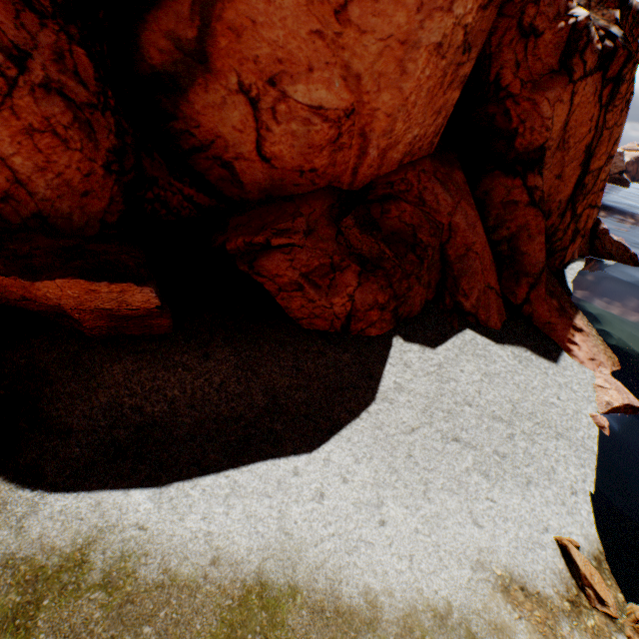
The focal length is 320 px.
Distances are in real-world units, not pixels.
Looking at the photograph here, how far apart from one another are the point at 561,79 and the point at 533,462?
57.5ft

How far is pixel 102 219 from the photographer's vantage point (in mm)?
10352

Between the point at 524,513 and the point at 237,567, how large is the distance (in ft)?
24.9

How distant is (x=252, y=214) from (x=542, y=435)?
526 inches

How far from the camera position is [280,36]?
10508mm

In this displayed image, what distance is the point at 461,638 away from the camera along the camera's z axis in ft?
20.0

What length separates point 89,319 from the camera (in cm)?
719

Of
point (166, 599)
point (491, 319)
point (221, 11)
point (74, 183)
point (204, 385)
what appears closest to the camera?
point (166, 599)

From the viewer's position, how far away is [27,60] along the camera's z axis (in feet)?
27.0

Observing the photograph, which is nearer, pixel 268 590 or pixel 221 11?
pixel 268 590

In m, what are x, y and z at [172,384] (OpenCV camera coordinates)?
(-3.82, 1.70, 8.30)

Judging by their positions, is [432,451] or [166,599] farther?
[432,451]

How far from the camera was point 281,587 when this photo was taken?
598 centimetres

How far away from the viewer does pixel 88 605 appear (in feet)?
17.8

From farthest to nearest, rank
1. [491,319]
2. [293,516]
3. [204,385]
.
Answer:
1. [491,319]
2. [204,385]
3. [293,516]

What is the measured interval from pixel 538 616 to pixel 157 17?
19330mm

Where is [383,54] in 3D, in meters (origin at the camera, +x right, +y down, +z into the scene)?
(2.19, -9.02, 10.87)

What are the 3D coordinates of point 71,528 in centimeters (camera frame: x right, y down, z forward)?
(-468, 394, 602)

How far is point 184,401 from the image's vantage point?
8.32 meters

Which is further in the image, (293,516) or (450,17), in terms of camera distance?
(450,17)

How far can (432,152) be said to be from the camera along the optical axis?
1469cm

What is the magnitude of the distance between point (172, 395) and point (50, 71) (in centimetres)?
936

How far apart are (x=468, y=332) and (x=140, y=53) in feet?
50.8
